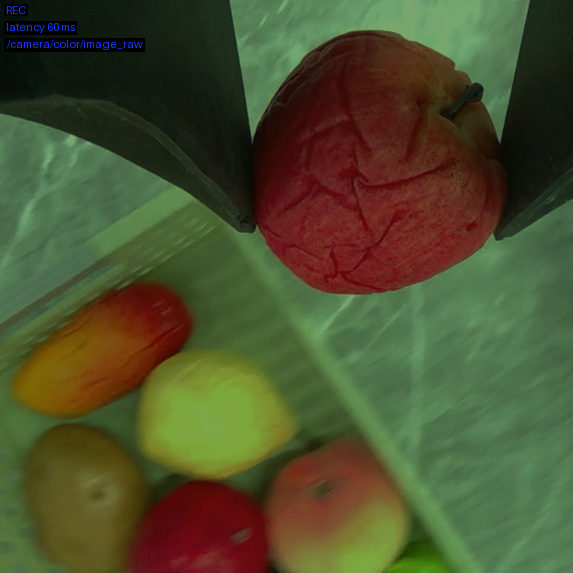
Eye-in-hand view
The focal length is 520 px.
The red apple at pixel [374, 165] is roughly 2.6 inches across.
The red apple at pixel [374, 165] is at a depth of 4.4 inches.
